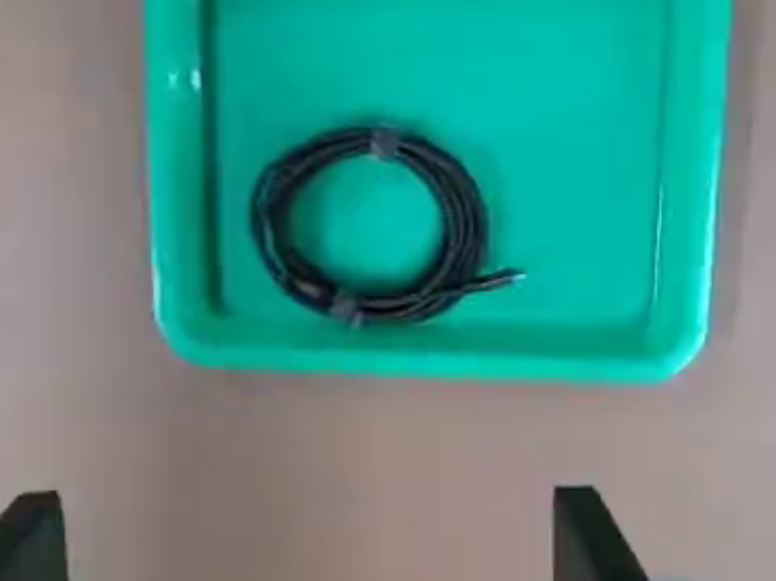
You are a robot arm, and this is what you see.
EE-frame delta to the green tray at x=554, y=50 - right by 122 millimeters, up by 103 millimeters, forward by 356 millimeters
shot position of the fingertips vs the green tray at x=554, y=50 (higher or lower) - lower
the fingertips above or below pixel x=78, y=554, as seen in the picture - above
